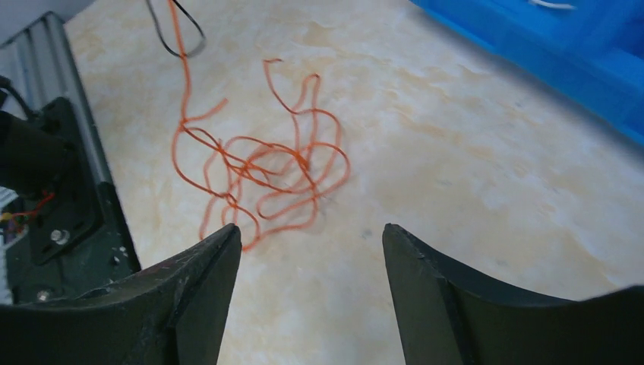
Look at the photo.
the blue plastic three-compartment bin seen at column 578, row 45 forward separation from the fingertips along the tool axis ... 0.09 m.
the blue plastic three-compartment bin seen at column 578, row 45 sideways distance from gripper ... Right: 0.14 m.
